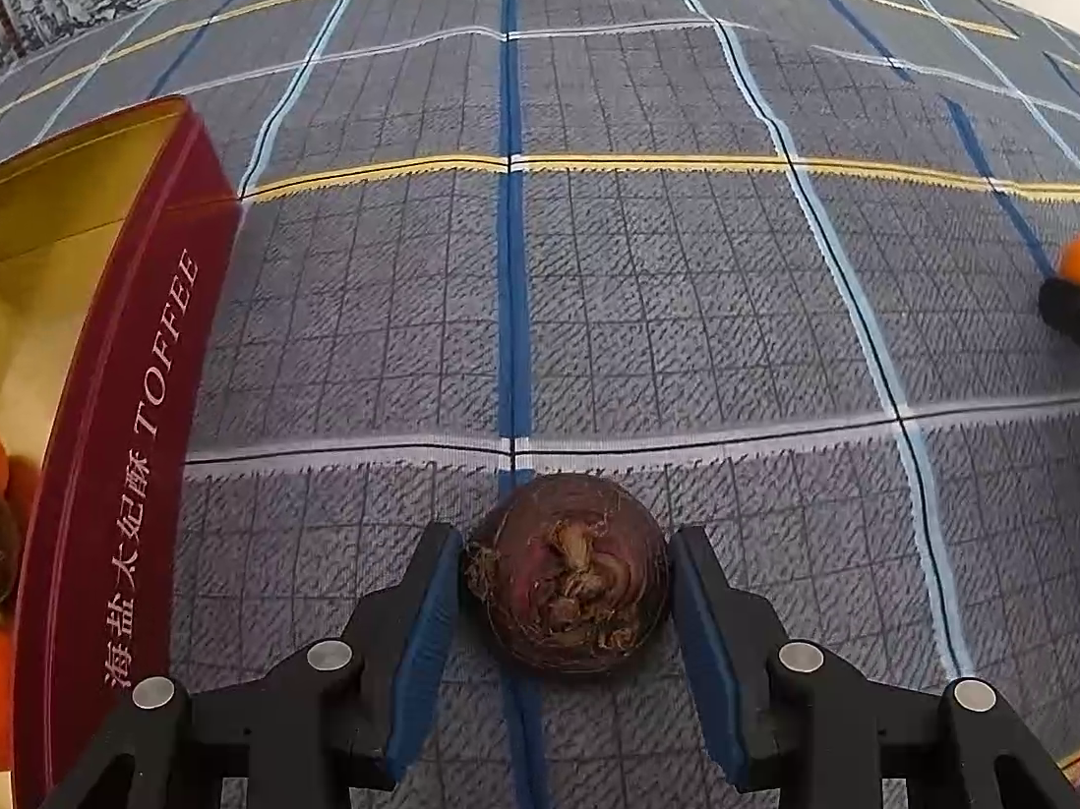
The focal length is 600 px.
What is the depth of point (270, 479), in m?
0.14
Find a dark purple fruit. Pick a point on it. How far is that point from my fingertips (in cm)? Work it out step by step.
Where the fingertips would meet: pixel (560, 540), depth ~ 13.1 cm
Dark purple fruit: pixel (568, 567), depth ~ 10.4 cm
Ahead = object depth - fingertip depth = 10.4 - 13.1 = -2.7 cm
Right of the fingertips ~ 0.1 cm
Down from the fingertips ~ -0.2 cm
Distance = sqrt(ahead**2 + right**2 + down**2) = sqrt((-2.7)**2 + 0.1**2 + (-0.2)**2) = 2.7 cm
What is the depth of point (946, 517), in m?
0.13
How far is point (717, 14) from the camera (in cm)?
27.9
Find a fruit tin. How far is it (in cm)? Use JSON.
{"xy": [48, 297], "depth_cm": 17.4}
